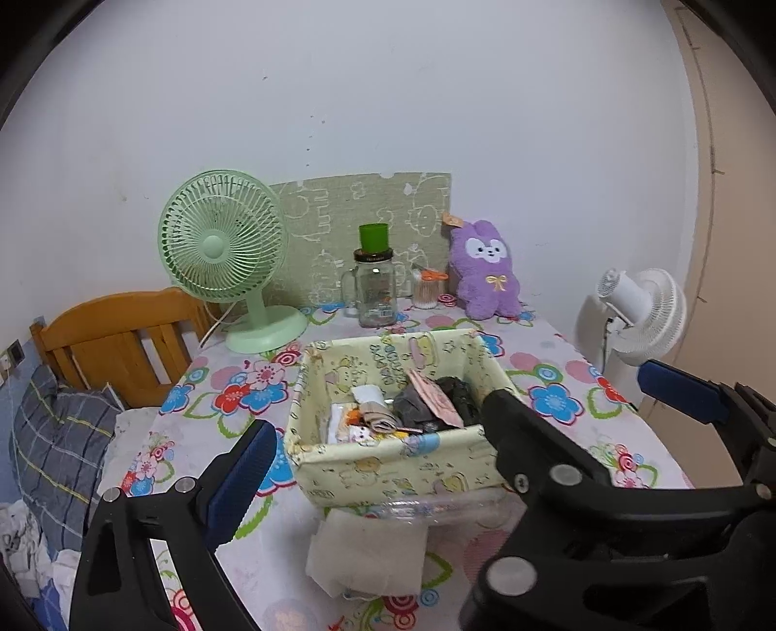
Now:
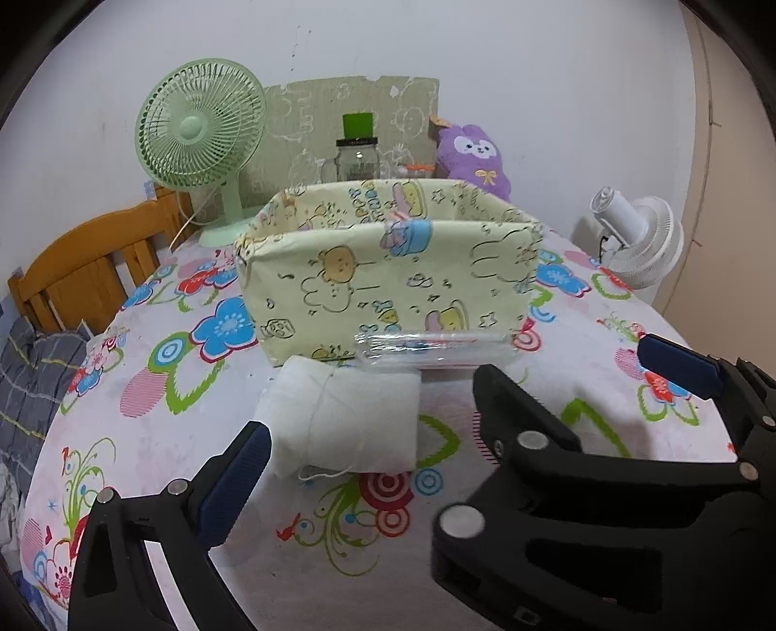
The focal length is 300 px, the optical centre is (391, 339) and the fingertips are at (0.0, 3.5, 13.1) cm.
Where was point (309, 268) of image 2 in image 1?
[345, 466]
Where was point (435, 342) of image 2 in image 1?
[439, 506]
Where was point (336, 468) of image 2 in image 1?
[368, 592]
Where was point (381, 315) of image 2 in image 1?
[399, 485]
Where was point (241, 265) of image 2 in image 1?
[293, 464]
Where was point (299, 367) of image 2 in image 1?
[339, 523]
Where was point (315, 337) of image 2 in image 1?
[349, 498]
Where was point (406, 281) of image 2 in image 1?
[418, 468]
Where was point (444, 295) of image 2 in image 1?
[448, 471]
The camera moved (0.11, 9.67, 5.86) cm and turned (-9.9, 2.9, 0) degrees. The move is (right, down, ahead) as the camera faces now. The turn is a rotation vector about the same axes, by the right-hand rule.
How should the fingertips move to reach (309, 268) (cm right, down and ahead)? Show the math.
Match in image 1: (345, 466)
Lens distortion: too large to triangulate
Depth by eye ~ 15.8 cm
Right of the camera ~ -4.5 cm
Down from the camera ~ -3.9 cm
Offset = (right, down, depth) - fingertips = (-4.5, -3.9, 15.8) - (0.0, 3.5, 13.1) = (-4.5, -7.4, 2.7) cm
Would closing now pinch that exact spot? no
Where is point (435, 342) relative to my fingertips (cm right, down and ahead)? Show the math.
Match in image 1: (439, 506)
Lens distortion: too large to triangulate
Depth by eye ~ 18.1 cm
Right of the camera = (x - centre x) * depth / focal length = (435 - 391) * 18.1 / 300 = 2.7 cm
Down from the camera = (y - centre y) * depth / focal length = (342 - 339) * 18.1 / 300 = 0.2 cm
Offset = (right, down, depth) - fingertips = (2.7, 0.2, 18.1) - (0.0, 3.5, 13.1) = (2.7, -3.3, 5.0) cm
Would closing now pinch that exact spot? no
